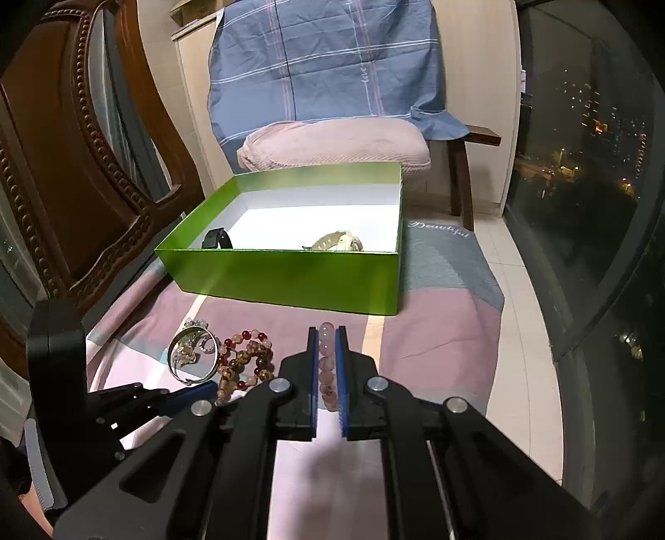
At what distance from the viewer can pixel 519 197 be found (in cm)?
86.1

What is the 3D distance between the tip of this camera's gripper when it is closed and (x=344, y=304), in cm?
9.8

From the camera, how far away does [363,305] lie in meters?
0.222

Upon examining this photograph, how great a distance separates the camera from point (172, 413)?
140 millimetres

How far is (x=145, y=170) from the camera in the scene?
948mm

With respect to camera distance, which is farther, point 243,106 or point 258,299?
point 243,106

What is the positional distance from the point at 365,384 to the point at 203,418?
0.053 m

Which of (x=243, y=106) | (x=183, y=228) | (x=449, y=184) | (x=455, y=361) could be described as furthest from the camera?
(x=449, y=184)

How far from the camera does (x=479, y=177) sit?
94.0 centimetres

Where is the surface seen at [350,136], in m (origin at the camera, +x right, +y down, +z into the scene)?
(0.043, -0.257, 0.443)

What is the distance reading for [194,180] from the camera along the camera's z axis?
362mm

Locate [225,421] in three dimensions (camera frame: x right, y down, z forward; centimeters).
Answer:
(-3.3, 4.8, 6.6)

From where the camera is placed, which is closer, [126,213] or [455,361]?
[455,361]

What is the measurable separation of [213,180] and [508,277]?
153.9 cm

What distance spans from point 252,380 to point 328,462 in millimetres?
94

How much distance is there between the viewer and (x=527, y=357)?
0.550 meters

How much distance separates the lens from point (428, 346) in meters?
0.192

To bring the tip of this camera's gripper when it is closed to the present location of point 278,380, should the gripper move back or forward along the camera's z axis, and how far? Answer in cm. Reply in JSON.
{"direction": "back", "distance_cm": 4.9}

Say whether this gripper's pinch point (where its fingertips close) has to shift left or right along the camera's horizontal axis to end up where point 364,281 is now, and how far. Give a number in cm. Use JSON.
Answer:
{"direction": "right", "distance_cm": 2.7}

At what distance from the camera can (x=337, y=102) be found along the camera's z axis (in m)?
0.819

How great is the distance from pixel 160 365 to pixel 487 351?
1.062 feet

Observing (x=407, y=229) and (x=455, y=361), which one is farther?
(x=407, y=229)

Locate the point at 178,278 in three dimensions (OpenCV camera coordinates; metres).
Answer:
(-0.185, 0.010, 0.278)

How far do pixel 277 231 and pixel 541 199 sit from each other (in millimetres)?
971

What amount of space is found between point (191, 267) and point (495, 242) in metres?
1.094

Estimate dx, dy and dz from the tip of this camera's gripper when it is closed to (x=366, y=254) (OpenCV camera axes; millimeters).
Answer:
(26, -48, 51)

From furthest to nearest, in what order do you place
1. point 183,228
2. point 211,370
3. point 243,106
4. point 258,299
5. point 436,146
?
point 436,146
point 243,106
point 183,228
point 258,299
point 211,370
